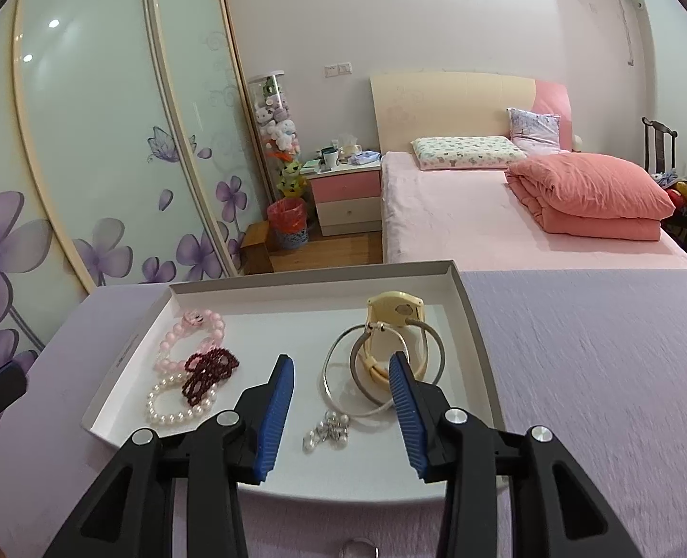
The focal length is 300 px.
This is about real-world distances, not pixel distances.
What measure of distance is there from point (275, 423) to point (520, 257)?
3.026ft

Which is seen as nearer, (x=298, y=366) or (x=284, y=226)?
(x=298, y=366)

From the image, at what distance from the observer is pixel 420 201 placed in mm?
1195

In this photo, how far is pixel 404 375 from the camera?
0.103 meters

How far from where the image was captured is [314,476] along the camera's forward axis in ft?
0.513

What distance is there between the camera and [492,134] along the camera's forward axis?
1653 millimetres

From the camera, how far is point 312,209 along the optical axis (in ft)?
6.634

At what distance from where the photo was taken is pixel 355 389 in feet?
0.683

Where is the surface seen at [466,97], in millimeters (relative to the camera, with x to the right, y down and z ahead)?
(814, -1204, 1565)

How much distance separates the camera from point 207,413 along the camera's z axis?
0.203 m

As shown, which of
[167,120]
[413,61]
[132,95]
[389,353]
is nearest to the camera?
[389,353]

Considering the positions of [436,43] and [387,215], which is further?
[436,43]

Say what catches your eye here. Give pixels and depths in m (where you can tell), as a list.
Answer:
- folded quilt (592,196)
- small beads (209,371): 0.226 m
- bangles (338,359)
- wardrobe doors (104,168): 0.759 m
- watch (393,306): 0.227 m
- bead bracelet (190,335)

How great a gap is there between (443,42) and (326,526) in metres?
2.241

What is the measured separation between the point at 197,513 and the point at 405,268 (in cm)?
26.0

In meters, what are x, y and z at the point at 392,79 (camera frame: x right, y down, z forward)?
(0.315, -1.297, 1.586)

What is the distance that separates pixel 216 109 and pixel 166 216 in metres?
0.797

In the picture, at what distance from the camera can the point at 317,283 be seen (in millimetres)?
295
